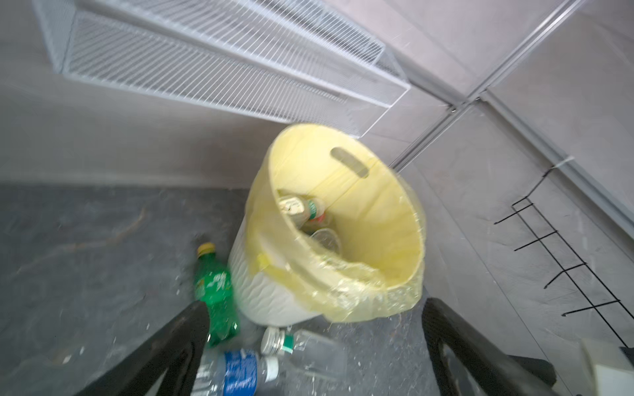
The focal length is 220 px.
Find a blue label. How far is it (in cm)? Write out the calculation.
Location: (241, 376)
Edges: (225, 372), (257, 373)
Size in pixels = sqrt((257 - 225)^2 + (373 - 372)^2) = 32 px
Real size ≈ 4.6 cm
Depth = focal length * real size / size in pixels = 220 * 4.6 / 32 = 31.6 cm
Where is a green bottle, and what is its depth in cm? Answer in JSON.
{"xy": [212, 279], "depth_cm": 38.3}
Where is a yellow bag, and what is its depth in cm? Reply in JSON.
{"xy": [318, 162], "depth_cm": 44.2}
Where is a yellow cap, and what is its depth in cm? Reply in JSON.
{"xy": [208, 248], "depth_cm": 42.5}
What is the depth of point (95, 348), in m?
0.31
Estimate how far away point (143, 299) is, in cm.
36.8
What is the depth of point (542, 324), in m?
0.56
